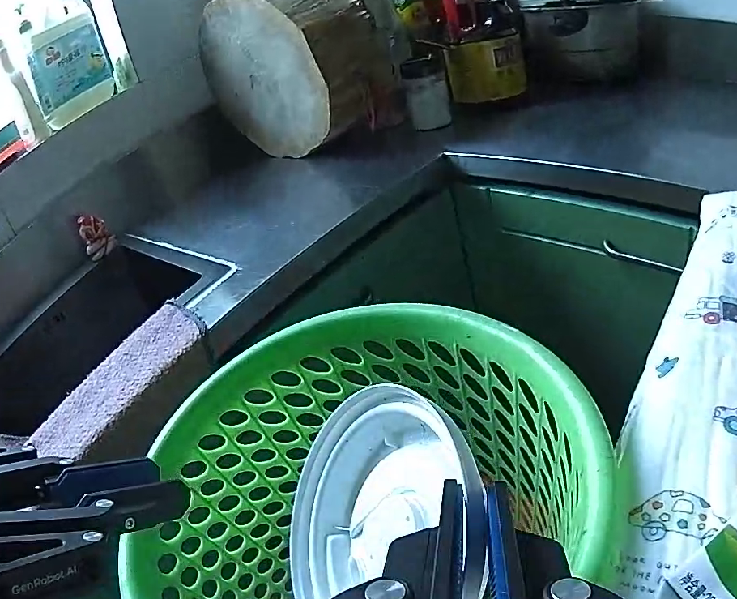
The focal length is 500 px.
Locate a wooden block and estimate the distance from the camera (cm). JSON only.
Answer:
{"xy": [274, 63], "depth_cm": 64.7}

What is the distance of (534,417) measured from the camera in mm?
267

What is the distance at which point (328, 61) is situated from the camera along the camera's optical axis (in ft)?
1.908

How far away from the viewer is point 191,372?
424 millimetres

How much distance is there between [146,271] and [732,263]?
0.716 meters

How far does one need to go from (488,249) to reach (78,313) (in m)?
0.631

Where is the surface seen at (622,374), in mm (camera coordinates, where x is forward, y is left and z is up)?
(604, -340, -97)

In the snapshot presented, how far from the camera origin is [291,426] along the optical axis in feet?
1.160

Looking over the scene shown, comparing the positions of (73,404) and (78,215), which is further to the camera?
(78,215)

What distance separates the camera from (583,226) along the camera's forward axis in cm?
53.0

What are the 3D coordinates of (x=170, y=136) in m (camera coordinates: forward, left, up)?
(0.843, 0.374, 0.306)

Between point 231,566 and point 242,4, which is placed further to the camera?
point 242,4

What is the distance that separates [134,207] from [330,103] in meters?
0.427

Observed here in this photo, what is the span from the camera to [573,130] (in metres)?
0.578

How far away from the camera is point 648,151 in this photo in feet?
1.602

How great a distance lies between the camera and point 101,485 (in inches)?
7.78

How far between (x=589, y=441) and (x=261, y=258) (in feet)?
1.291

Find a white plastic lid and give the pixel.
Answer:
(372, 507)

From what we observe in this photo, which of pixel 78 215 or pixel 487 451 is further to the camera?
pixel 78 215
